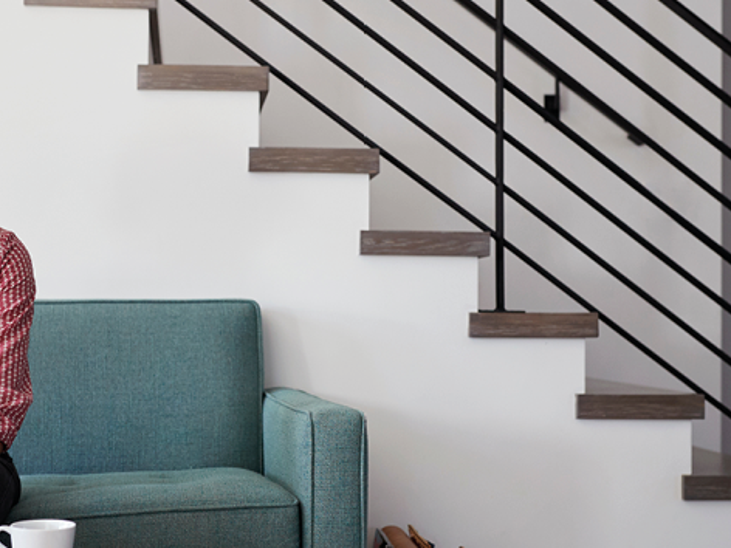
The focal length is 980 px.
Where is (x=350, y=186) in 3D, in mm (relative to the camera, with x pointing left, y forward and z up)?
(38, 2454, 217)

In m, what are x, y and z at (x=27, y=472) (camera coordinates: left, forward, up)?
(0.74, 2.09, -0.44)

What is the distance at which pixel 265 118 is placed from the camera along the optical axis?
3226 mm

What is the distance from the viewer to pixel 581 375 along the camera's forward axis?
2500 millimetres

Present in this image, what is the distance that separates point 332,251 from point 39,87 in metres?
0.83

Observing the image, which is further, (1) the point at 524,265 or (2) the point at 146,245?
(1) the point at 524,265

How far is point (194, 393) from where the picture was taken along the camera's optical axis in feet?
7.27

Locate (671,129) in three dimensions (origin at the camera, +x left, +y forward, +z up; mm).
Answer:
(-1031, 3478, 492)

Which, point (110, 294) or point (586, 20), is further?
point (586, 20)

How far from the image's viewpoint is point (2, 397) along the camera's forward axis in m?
1.51

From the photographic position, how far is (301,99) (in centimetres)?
324

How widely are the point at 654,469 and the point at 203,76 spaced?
1.46 metres

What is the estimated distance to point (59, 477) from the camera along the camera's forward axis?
6.53ft

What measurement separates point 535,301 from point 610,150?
577 mm

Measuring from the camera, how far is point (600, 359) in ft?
11.4

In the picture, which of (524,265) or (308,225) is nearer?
(308,225)

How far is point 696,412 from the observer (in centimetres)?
247

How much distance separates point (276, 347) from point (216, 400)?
259 millimetres

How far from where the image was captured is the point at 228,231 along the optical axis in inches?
95.2

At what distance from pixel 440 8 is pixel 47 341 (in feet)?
6.26

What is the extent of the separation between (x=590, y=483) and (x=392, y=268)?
0.71 m
